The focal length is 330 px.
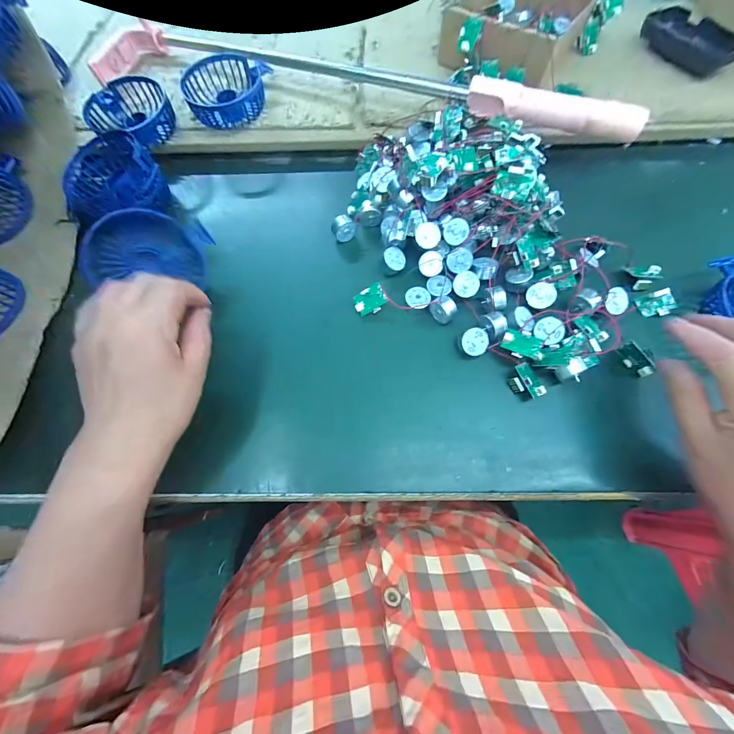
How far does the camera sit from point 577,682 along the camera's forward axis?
0.606ft

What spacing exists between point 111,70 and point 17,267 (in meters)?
0.28

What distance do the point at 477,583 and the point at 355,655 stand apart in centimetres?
9.8

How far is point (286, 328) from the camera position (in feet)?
1.04

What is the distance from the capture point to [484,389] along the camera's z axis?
28.6 cm

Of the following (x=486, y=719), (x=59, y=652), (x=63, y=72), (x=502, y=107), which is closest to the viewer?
(x=486, y=719)

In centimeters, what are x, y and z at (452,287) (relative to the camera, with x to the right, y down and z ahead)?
(8.1, -7.5, 30.9)

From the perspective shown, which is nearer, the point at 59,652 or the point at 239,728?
the point at 239,728

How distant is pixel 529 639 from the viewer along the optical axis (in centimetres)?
20.7

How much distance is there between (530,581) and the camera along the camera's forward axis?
24.0cm

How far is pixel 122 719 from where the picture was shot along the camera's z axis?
0.20 metres

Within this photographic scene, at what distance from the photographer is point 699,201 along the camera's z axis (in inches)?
15.76

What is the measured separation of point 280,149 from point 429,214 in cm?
20.4

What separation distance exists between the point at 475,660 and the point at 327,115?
525mm

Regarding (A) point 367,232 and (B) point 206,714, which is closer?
(B) point 206,714

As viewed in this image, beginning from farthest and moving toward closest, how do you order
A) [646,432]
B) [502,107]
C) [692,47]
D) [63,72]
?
[63,72]
[692,47]
[502,107]
[646,432]

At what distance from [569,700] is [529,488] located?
0.12 meters

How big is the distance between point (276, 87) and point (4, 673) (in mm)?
568

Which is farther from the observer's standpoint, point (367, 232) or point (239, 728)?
point (367, 232)

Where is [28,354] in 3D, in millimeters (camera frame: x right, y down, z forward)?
(-303, -11, 292)

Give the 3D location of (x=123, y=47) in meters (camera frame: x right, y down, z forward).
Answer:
(-0.308, -0.403, 0.411)

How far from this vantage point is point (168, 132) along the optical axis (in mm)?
374

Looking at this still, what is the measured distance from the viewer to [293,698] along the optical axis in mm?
185
